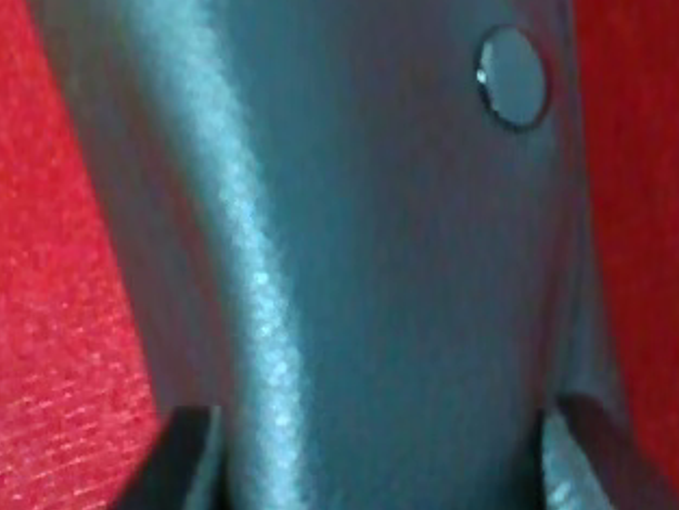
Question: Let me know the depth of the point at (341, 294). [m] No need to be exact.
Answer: From the lens, the point at (341, 294) is about 0.10 meters away.

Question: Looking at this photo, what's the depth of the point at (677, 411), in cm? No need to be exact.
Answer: The z-distance from the camera to the point at (677, 411) is 20 centimeters.

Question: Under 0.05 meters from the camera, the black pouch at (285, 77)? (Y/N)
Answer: N

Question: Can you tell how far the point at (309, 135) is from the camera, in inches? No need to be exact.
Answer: Along the camera's viewing axis, the point at (309, 135) is 4 inches out.

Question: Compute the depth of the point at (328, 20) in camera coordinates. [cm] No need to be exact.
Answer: The point at (328, 20) sits 11 centimeters from the camera.

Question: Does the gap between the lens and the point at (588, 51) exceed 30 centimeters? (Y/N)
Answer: N

